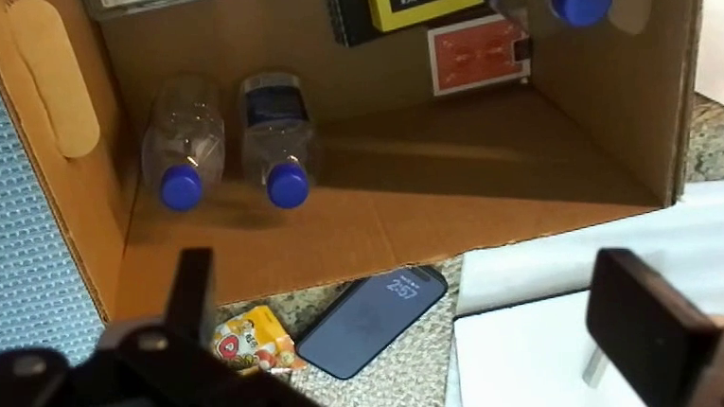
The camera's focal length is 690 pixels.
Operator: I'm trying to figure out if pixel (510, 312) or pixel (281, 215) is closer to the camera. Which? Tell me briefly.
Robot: I'd say pixel (281, 215).
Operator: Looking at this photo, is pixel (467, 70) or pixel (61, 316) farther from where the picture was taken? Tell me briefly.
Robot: It's pixel (61, 316).
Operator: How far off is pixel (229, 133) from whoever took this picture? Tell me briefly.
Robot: Approximately 25.7 inches.
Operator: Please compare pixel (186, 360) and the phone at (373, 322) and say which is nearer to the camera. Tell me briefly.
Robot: Looks like pixel (186, 360).
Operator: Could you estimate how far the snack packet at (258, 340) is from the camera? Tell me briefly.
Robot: Looks like 24.6 inches.
